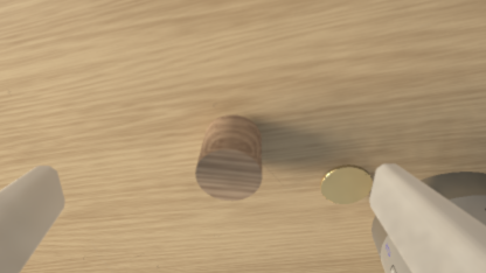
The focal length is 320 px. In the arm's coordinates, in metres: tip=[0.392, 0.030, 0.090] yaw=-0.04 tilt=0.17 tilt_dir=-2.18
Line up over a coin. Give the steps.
Coin: at (346, 184)
Where the gripper would land: (221, 158)
Offset right in the image ≈ 0.056 m
Offset up in the image ≈ -0.030 m
Image right, in the arm's axes = (cos(yaw), sin(yaw)) = (cos(-0.04), sin(-0.04)) = (0.999, -0.040)
Image up, in the arm's axes = (-sin(yaw), cos(yaw)) = (0.040, 0.999)
Move = offset right × image right + offset up × image up = 0.056 × (0.999, -0.040) + (-0.030) × (0.040, 0.999) = (0.055, -0.032) m
Goal = tip + move = (0.392, 0.030) + (0.055, -0.032) = (0.447, -0.002) m
Distance to move = √(0.055² + (-0.032)²) = 0.064 m
Lined up to begin with (within 0.02 m)? 0.064 ≥ 0.02, so no
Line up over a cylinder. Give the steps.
Cylinder: at (230, 159)
Where the gripper would land: (221, 158)
Offset right in the image ≈ 0.003 m
Offset up in the image ≈ 0.000 m
Image right, in the arm's axes = (cos(yaw), sin(yaw)) = (cos(-0.04), sin(-0.04)) = (0.999, -0.040)
Image up, in the arm's axes = (-sin(yaw), cos(yaw)) = (0.040, 0.999)
Move = offset right × image right + offset up × image up = 0.003 × (0.999, -0.040) + 0.000 × (0.040, 0.999) = (0.003, 0.000) m
Goal = tip + move = (0.392, 0.030) + (0.003, 0.000) = (0.395, 0.030) m
Distance to move = √(0.003² + 0.000²) = 0.003 m
Lined up to begin with (within 0.02 m)? 0.003 < 0.02, so yes
